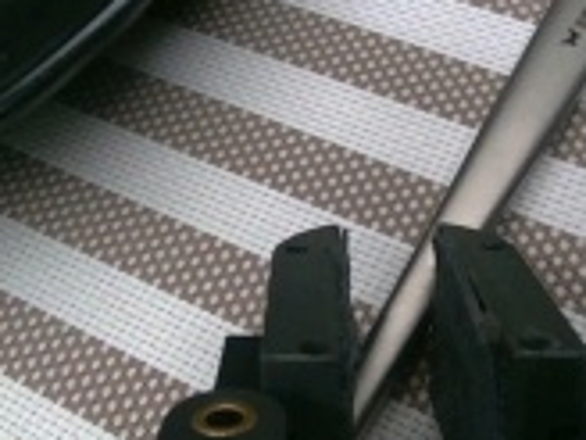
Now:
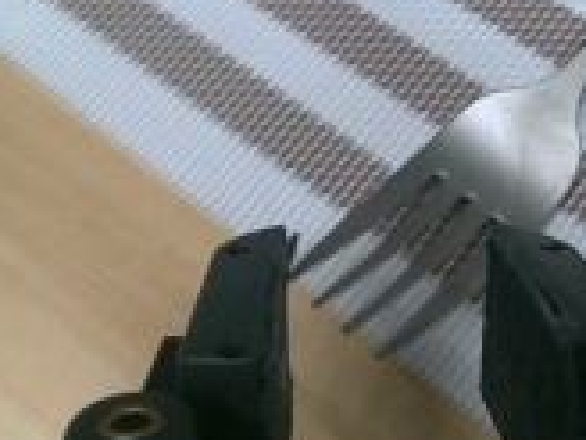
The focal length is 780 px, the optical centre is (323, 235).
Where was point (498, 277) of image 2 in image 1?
on the gripper
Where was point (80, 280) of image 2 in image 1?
out of view
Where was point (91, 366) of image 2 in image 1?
out of view
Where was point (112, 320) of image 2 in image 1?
out of view
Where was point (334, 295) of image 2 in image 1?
out of view
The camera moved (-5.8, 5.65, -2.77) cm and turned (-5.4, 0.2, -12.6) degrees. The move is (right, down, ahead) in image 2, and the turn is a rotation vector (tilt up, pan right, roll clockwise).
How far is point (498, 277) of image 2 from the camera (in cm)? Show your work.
Same point in image 1: it moves with the camera, so can't triangulate
Depth ~ 9.0 cm
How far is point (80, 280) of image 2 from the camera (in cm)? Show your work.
Same point in image 1: out of view, so can't triangulate
Depth ~ 13.2 cm
